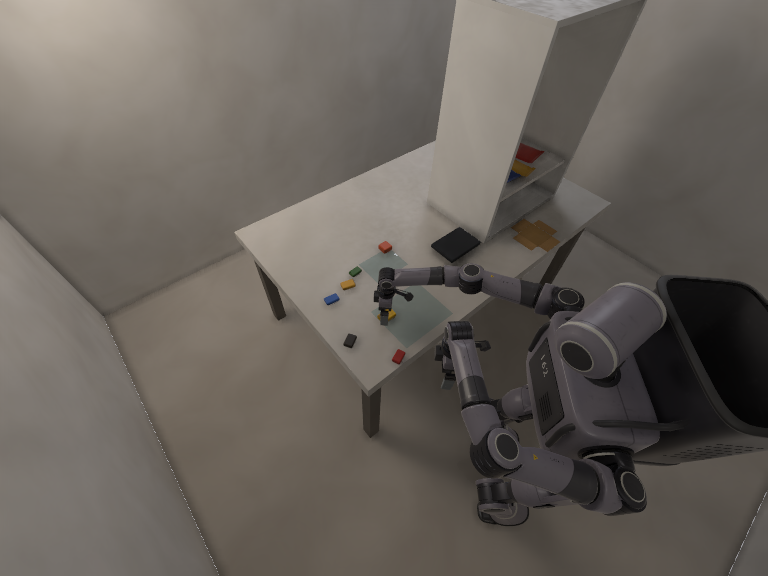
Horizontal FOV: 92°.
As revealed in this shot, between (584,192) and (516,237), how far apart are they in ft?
2.000

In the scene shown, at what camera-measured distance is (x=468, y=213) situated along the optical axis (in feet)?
5.804

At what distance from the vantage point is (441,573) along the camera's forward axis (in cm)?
157.9

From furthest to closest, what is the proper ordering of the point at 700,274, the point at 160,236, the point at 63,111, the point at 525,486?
the point at 700,274, the point at 160,236, the point at 63,111, the point at 525,486

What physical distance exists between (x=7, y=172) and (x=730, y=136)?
11.827ft

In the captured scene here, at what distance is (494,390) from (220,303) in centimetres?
180.6

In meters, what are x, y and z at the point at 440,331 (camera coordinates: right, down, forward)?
(0.226, 0.174, 1.471)

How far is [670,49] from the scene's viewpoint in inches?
80.68

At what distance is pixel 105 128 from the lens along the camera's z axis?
1.746m

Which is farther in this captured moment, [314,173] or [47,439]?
[314,173]

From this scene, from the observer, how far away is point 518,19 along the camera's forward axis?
1.163 m

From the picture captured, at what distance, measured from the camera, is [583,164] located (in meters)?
2.734

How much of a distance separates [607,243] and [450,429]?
201.2 cm

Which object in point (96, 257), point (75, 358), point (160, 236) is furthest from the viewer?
point (160, 236)

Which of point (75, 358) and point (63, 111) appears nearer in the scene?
point (75, 358)

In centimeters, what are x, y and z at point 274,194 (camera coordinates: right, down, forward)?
(-77.8, -66.4, 261.7)

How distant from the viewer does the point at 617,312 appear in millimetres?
774

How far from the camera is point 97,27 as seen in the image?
1520 millimetres

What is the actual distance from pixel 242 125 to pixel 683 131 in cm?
260.6

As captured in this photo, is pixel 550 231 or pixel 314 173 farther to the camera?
pixel 314 173

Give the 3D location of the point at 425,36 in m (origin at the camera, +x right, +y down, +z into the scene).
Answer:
(0.296, -1.792, 2.625)

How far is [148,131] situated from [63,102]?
33.6 cm

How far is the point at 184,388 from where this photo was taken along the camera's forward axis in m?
2.061
